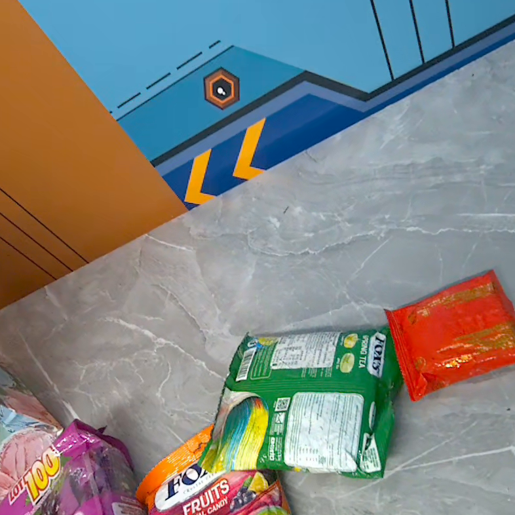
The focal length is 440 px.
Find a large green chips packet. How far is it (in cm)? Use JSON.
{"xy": [310, 391], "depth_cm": 36.7}
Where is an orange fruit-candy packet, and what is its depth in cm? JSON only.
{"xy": [459, 334], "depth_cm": 34.4}
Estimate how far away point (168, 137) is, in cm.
58.7
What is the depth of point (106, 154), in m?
0.597
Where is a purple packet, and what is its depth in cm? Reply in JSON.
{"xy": [70, 508], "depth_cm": 39.4}
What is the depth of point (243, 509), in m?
0.351
